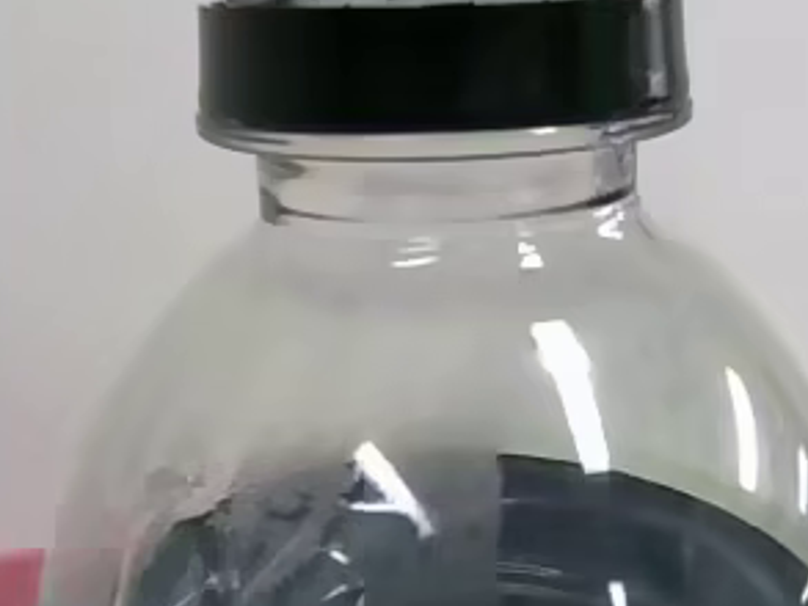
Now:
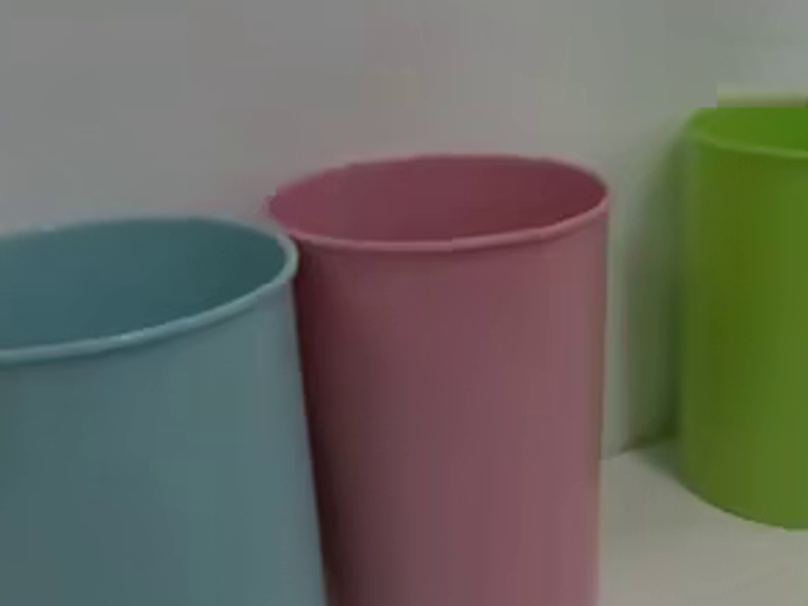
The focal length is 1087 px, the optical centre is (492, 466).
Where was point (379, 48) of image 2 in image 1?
[119, 420]
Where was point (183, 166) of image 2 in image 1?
out of view
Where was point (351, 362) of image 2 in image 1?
out of view
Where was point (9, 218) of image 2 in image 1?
out of view
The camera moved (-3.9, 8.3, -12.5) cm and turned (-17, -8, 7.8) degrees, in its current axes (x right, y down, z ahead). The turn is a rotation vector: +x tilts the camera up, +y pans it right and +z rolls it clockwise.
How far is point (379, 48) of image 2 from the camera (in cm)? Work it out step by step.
In image 1: (119, 420)
Lens distortion: small
Corrected for the turn = (119, 420) rotated by (17, 8, -7.8) degrees = (243, 135)
Disparity in x = 243 - 379 = -136 px
Pixels from centre = 243 - 492 = -249 px
Depth = (focal length * move right - pixels from centre * move ahead) / disparity = (1087 * (-3.9) - (-249) * (-12.5)) / (-136) = (-4239.3 - 3112.5) / (-136) = -7351.8 / (-136) = 54.1 cm
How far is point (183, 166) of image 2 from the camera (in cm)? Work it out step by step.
In image 1: out of view, so can't triangulate
Estimated depth ≈ 51.6 cm
